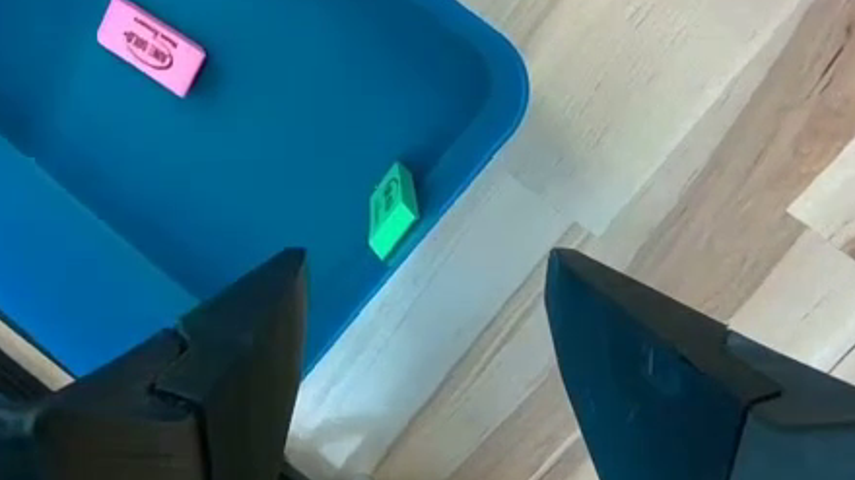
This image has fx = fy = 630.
Query: Which would the camera see as farther away: the green eraser at pixel column 391, row 212 or the blue bin?
Result: The blue bin
Query: will need to grip the pink eraser at pixel column 154, row 47, how wide is it
In centimetres, please. Roughly is fine.
Result: 2 cm
Query: Depth to the pink eraser at pixel column 154, row 47, please. In centimetres, please. Roughly is fine.
Result: 26 cm
